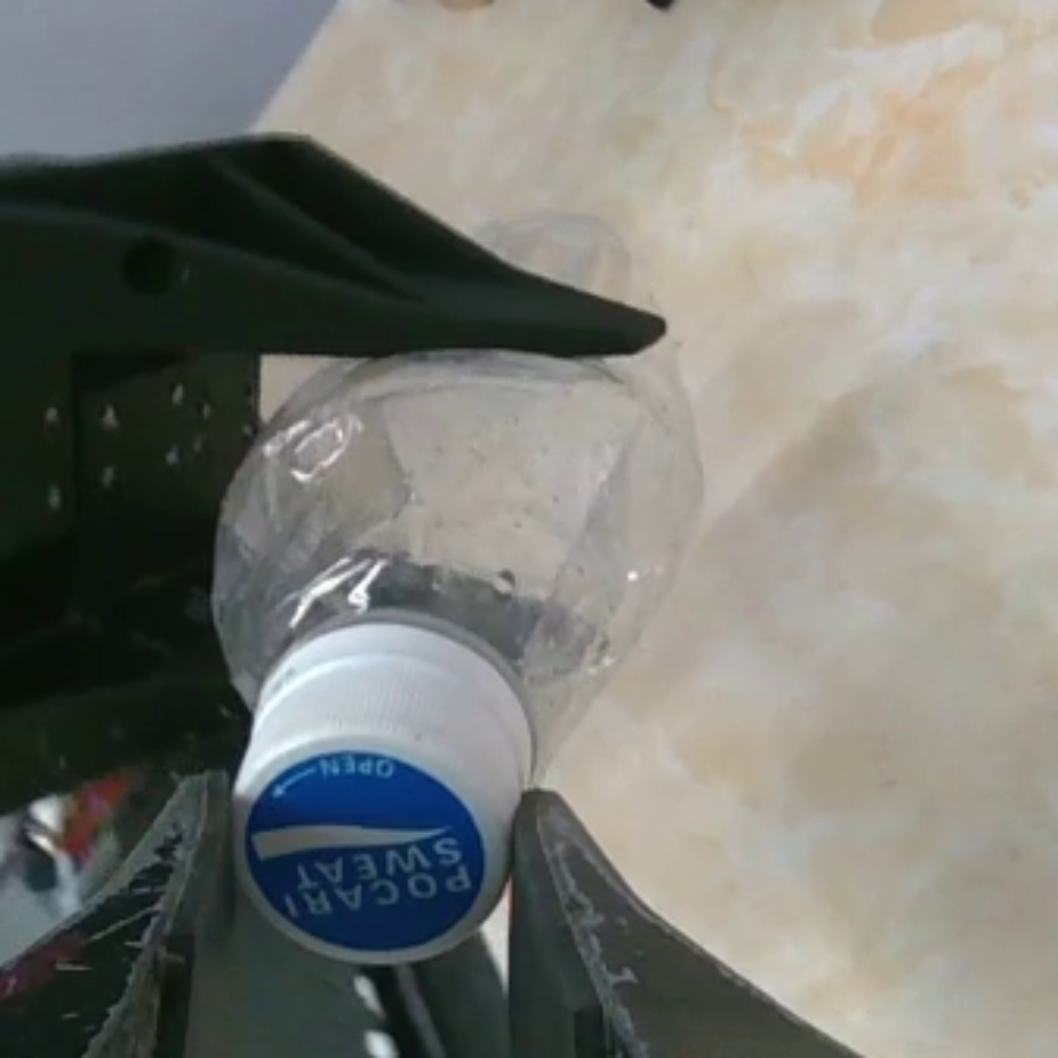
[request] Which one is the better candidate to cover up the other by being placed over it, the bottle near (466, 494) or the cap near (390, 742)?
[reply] the bottle
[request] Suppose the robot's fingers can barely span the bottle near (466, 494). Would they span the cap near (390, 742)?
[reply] yes
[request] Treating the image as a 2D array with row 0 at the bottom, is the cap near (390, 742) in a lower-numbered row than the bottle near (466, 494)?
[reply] yes
